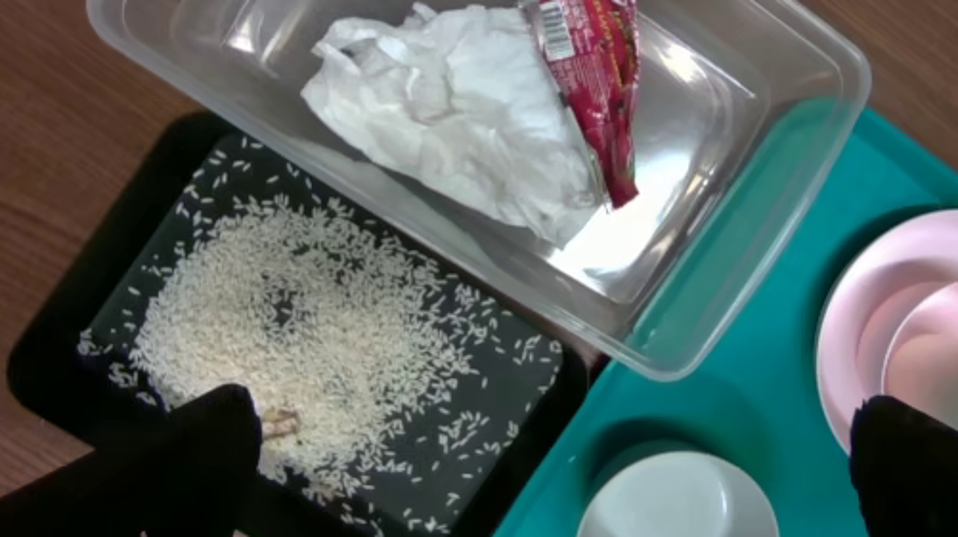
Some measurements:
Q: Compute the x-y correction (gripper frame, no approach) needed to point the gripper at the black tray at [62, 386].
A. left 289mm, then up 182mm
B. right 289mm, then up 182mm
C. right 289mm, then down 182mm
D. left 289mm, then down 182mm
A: D. left 289mm, then down 182mm
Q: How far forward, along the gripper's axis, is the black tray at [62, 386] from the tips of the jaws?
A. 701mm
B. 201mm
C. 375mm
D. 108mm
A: B. 201mm
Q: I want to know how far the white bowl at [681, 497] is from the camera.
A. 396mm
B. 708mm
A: A. 396mm
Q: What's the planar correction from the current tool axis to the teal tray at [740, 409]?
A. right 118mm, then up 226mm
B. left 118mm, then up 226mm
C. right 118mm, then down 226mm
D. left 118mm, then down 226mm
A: C. right 118mm, then down 226mm
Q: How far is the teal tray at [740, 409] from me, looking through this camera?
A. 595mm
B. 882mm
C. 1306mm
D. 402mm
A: D. 402mm
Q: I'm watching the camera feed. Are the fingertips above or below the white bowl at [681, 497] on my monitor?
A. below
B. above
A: B. above
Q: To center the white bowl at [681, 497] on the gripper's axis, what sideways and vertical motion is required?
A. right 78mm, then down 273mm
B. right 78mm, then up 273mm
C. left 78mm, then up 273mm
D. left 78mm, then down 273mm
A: A. right 78mm, then down 273mm
